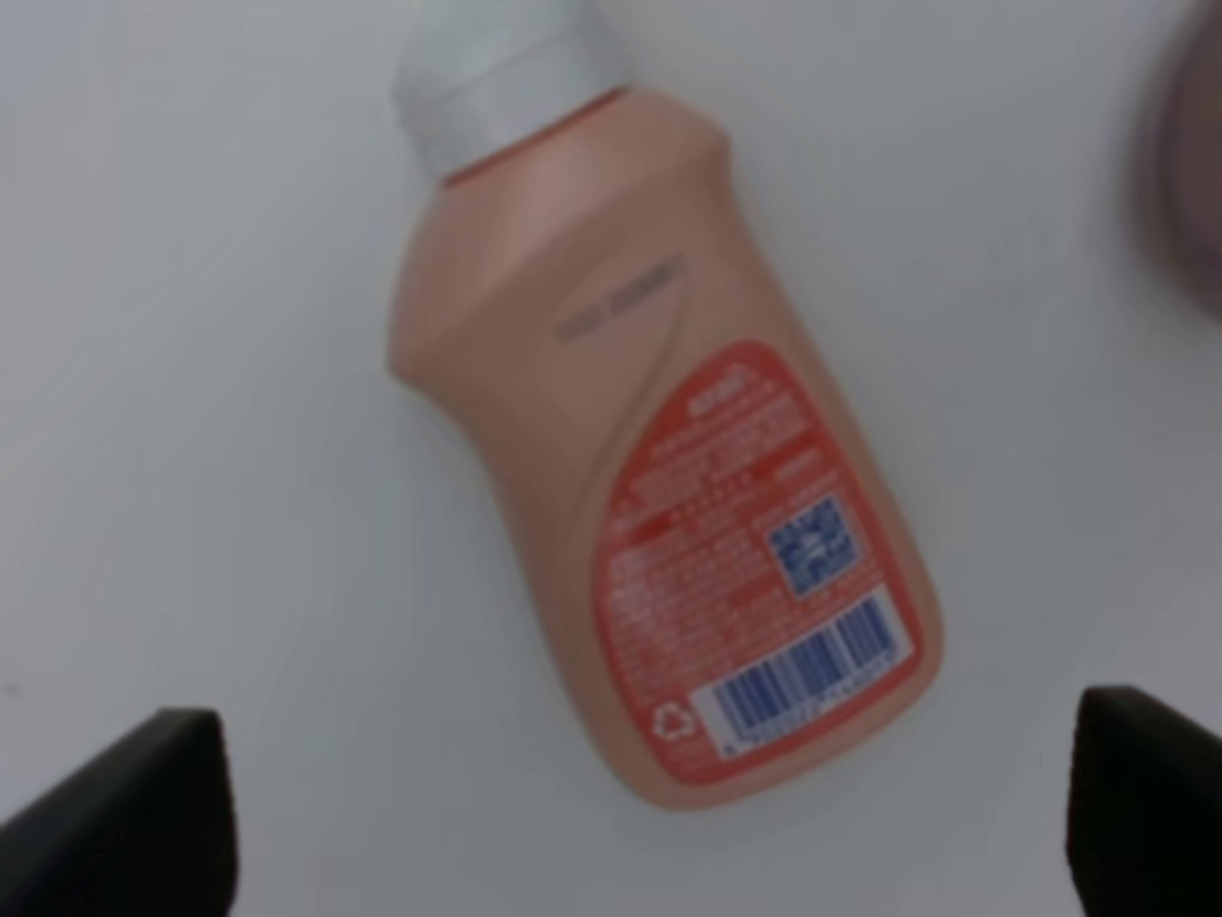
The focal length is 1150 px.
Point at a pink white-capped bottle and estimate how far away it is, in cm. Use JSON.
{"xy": [667, 514], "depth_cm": 14.9}
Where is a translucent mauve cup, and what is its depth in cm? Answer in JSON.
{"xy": [1192, 174], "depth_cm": 17.7}
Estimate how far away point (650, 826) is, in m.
0.21
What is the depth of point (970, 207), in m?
0.18
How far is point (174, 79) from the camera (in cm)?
15.6
